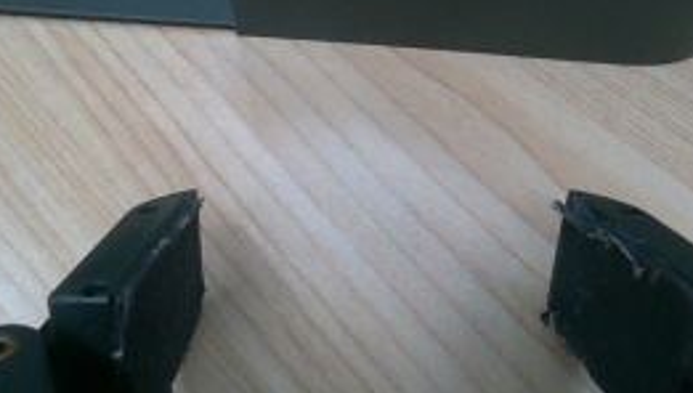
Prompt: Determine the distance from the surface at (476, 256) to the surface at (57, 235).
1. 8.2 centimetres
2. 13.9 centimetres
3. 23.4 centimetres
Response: 1

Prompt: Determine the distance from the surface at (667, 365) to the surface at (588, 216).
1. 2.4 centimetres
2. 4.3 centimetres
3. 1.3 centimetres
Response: 1

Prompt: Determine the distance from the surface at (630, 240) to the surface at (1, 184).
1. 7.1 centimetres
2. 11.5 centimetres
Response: 2

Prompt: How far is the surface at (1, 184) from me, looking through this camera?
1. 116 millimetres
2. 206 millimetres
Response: 1

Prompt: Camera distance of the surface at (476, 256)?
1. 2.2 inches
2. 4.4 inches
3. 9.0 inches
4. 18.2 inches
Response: 2

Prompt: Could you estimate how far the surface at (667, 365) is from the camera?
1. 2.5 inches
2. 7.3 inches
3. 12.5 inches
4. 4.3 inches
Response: 1

